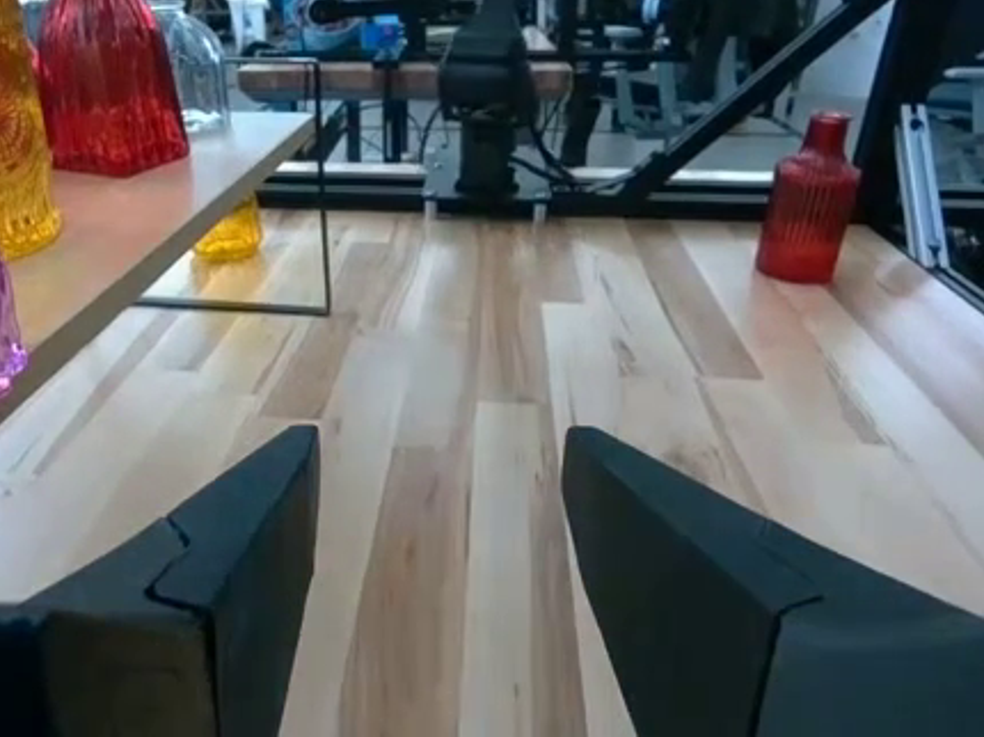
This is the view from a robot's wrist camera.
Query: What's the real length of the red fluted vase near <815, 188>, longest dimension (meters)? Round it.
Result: I make the red fluted vase near <815, 188> about 0.13m.
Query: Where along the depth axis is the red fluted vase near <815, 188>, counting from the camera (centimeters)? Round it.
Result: I'd estimate 56cm.
